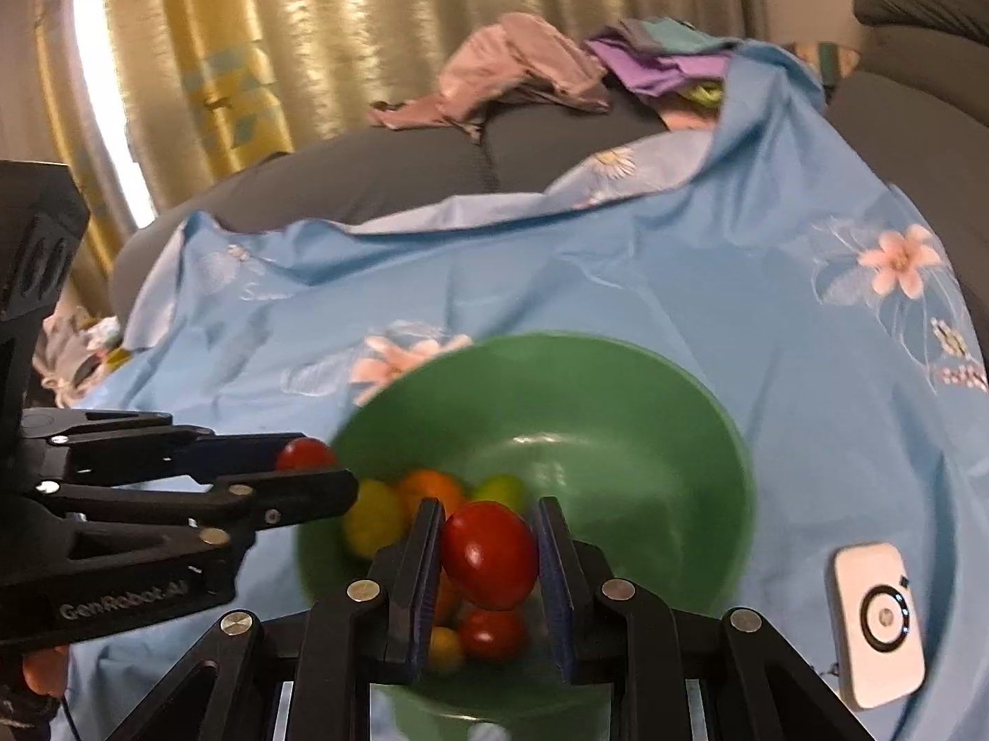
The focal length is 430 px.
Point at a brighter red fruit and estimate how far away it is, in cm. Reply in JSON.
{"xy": [488, 551], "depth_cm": 10.1}
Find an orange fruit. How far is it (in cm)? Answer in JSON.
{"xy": [423, 482], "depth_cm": 23.2}
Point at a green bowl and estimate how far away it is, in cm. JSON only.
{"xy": [600, 426], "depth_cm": 24.5}
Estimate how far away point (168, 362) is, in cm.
49.5
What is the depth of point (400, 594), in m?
0.078
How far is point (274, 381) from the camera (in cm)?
36.2
